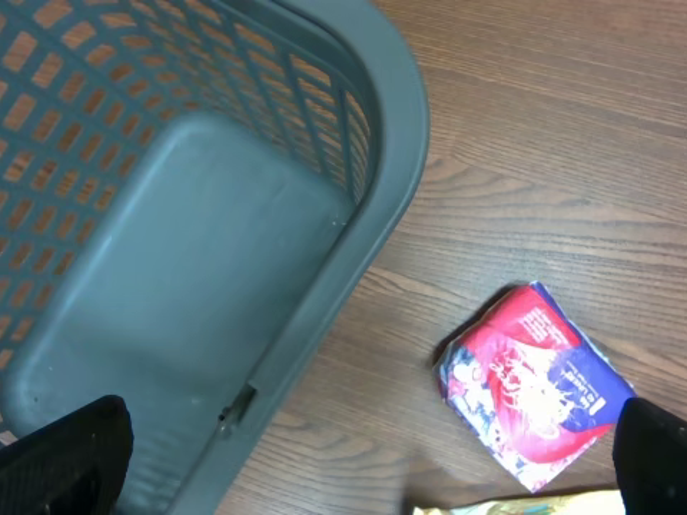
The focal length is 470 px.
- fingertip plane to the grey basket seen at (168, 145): 15.4 inches
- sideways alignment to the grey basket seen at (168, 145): left by 7.7 inches
